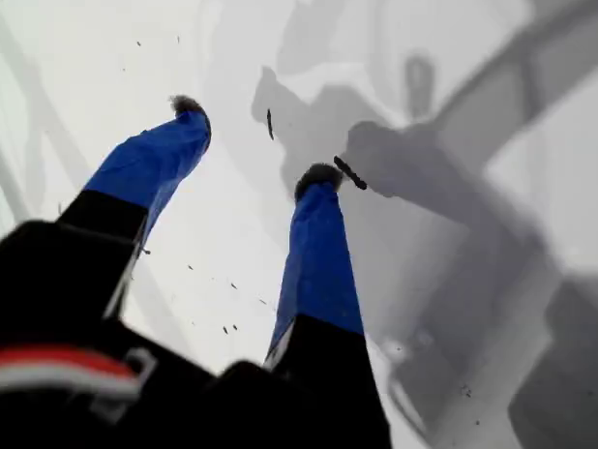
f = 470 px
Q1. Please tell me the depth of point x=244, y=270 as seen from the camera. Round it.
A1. ~9 inches

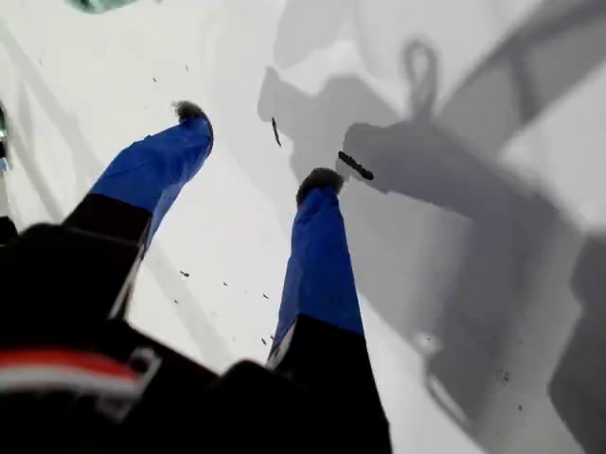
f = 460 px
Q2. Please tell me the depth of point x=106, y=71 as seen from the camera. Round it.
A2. ~11 inches

